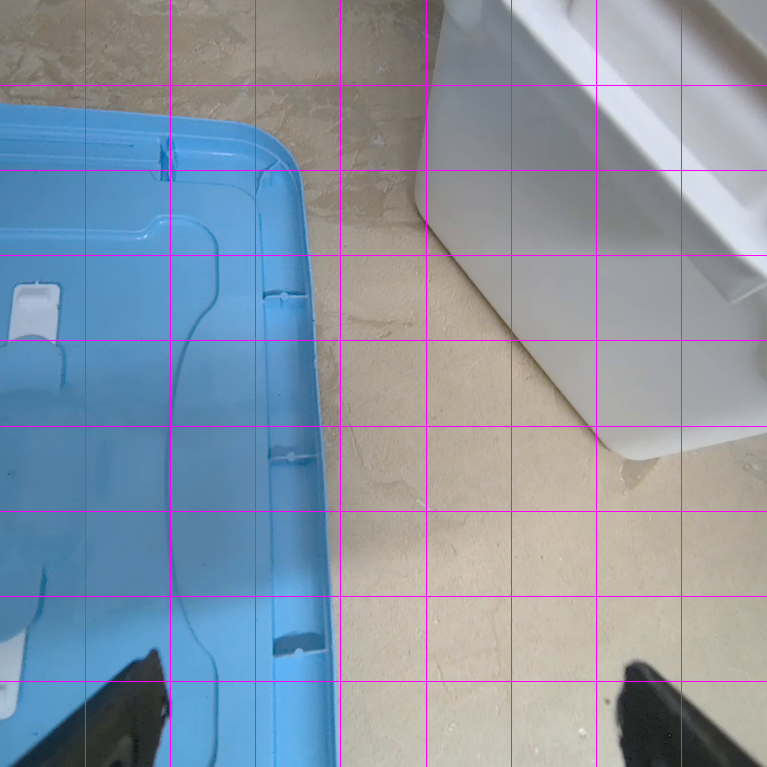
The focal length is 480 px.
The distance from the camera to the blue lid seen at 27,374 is 0.208 meters.
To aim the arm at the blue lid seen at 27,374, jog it 0.154 meters to the left and 0.009 meters up.
